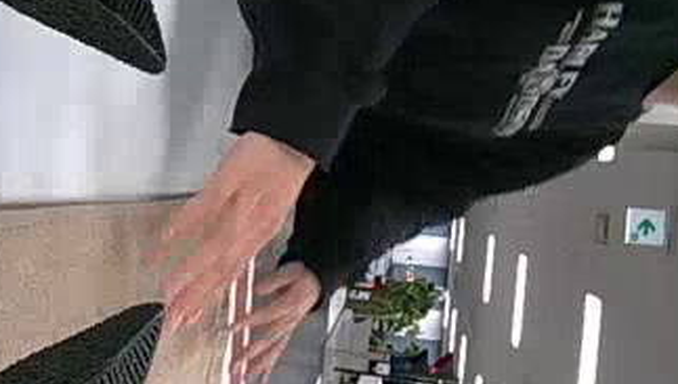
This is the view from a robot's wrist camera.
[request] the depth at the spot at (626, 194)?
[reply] ~3.46 m.
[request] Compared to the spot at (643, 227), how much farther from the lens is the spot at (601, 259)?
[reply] ~1.01 m.
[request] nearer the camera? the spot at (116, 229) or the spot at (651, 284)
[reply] The spot at (116, 229).
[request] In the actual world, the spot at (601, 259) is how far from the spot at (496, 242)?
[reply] ~4.73 m.
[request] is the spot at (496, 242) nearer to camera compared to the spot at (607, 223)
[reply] No.
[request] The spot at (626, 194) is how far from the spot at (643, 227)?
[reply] ~0.74 m.
